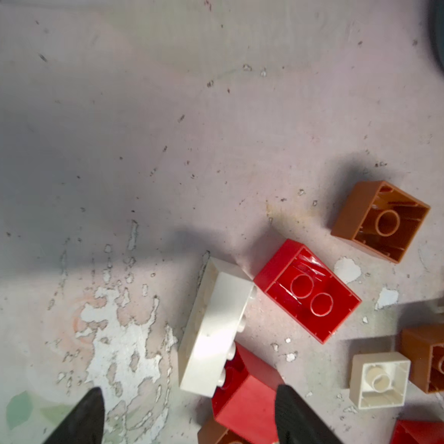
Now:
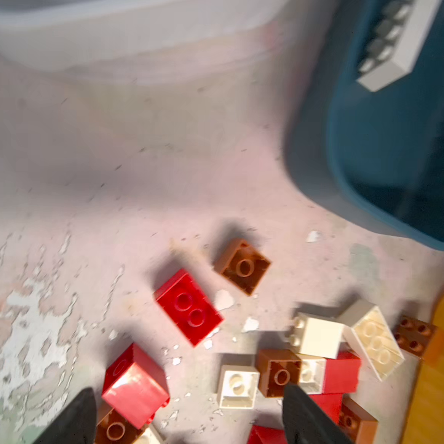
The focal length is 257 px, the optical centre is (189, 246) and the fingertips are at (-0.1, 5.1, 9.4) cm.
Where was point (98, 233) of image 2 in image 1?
[170, 216]
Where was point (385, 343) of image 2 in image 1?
out of view
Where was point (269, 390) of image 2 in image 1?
[431, 384]
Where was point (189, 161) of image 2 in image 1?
[279, 82]
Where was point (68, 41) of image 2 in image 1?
out of view
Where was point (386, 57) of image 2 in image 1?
out of view
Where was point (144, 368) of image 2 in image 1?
[261, 379]
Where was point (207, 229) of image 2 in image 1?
[315, 178]
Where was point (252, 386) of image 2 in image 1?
[400, 378]
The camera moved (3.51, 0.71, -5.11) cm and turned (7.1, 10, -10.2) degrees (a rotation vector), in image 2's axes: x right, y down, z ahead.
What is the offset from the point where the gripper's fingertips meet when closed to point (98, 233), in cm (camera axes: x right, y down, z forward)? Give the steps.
Match in image 1: (170, 216)
Lens distortion: small
With the camera's turn undone = (170, 216) rotated by (-7.1, -10, 10.2) degrees = (127, 241)
Disparity in x = 127 - 98 = 29 px
Pixels from centre = 127 - 189 = -62 px
Depth = (focal length × move right - pixels from centre × move ahead) / disparity = (257 × 3.51 - (-62) × (-5.11)) / 29 = (902.07 - 316.82) / 29 = 585.25 / 29 = 20.2 cm
Right of the camera = (x - centre x) × depth / focal length = (98 - 189) × 20.2 / 257 = -7.2 cm
Down from the camera = (y - centre y) × depth / focal length = (233 - 246) × 20.2 / 257 = -1.0 cm
From the fingertips = (right, down, depth) - fingertips = (-7.2, -1.0, 20.2) - (-0.1, 5.1, 9.4) = (-7.1, -6.1, 10.8) cm
If I closed now, would that point be between the fingertips? no
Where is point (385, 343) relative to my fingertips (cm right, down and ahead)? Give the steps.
Match in image 1: out of view, so can't triangulate
Depth ≈ 24.1 cm
Right of the camera ≈ 18.5 cm
Down from the camera ≈ 8.4 cm
From the fingertips = (right, down, depth) - fingertips = (18.5, 8.4, 24.1) - (-0.1, 5.1, 9.4) = (18.6, 3.3, 14.7) cm
If I closed now, would that point be between the fingertips? no
